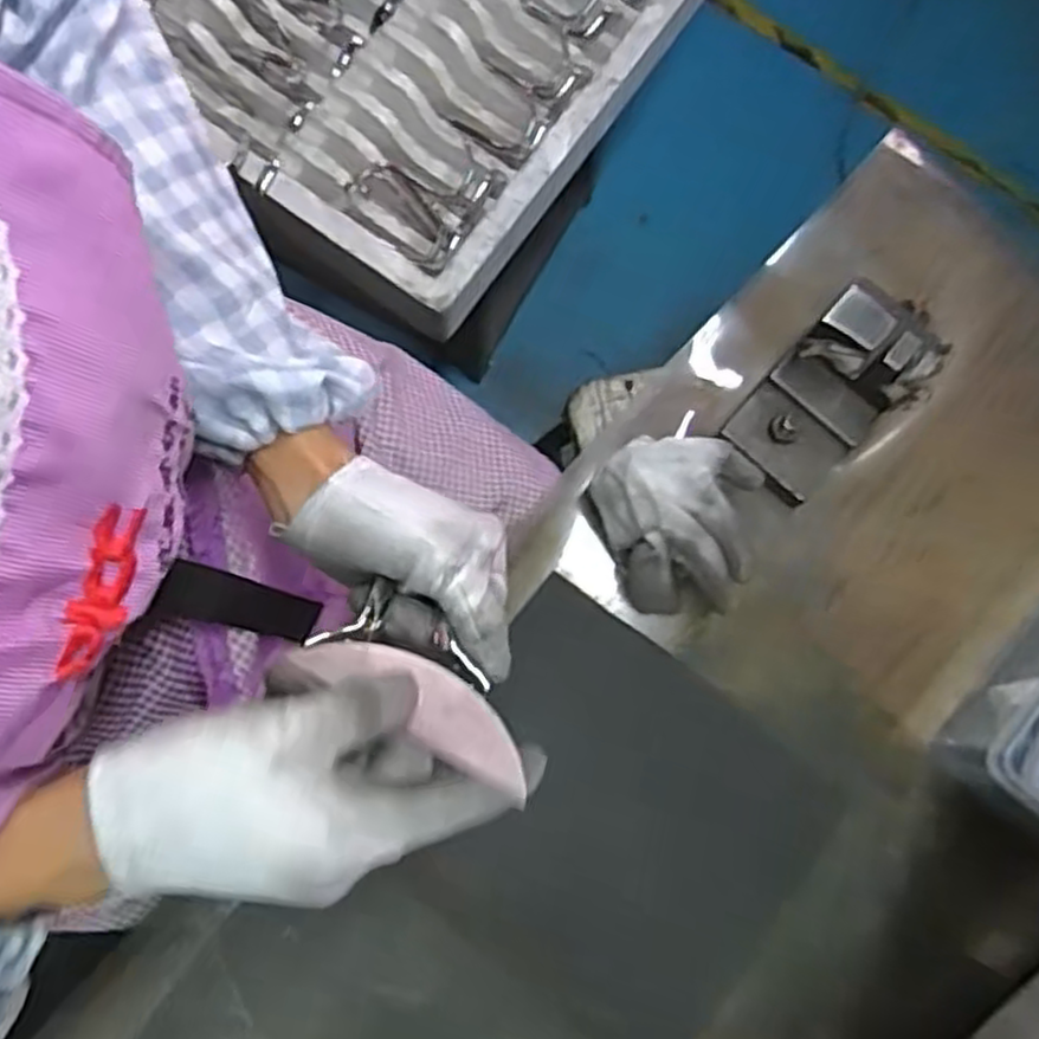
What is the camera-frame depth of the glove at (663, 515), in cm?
47.3
